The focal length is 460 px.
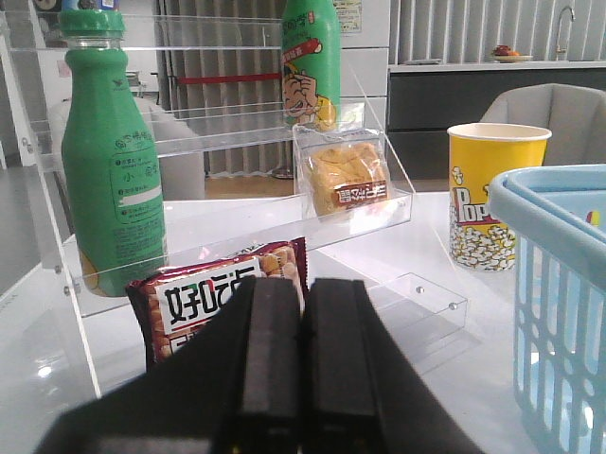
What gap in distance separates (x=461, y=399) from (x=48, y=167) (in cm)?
38.3

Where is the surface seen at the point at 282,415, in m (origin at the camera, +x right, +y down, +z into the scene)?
(-0.003, 0.032, 0.070)

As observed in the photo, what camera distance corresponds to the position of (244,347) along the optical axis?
0.084 meters

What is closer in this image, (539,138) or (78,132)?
(78,132)

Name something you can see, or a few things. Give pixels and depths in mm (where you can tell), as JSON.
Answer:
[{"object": "bread", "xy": [346, 181], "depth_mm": 467}, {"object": "yellow popcorn cup", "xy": [488, 194]}]

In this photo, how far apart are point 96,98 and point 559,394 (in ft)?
1.187

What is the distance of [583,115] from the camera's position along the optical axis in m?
1.511

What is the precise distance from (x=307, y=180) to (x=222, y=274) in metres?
0.171

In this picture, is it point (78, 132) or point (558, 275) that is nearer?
point (558, 275)

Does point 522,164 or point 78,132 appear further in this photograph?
point 522,164

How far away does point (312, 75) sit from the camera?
49.0 centimetres

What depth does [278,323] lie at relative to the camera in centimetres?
9.4

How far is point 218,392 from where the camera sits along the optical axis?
0.069m

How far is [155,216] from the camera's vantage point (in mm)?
359

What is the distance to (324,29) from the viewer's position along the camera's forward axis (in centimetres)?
48.3

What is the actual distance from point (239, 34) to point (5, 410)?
0.432 meters

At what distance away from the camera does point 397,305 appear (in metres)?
0.533

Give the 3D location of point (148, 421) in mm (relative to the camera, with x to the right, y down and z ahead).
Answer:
(-20, 28, 61)
